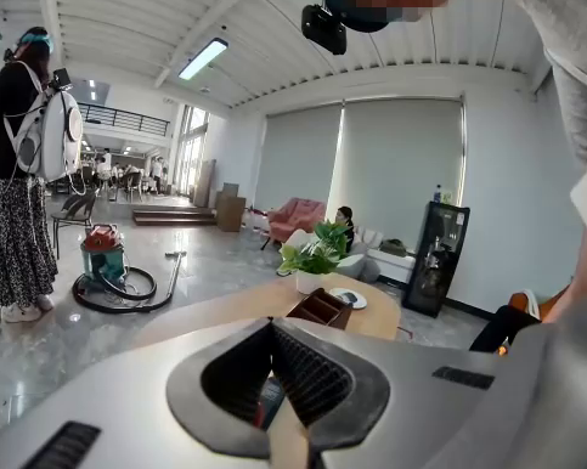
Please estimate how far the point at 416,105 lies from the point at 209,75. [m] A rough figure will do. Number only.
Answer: 3.4
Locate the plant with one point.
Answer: 316,249
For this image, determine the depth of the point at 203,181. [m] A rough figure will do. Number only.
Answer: 4.2
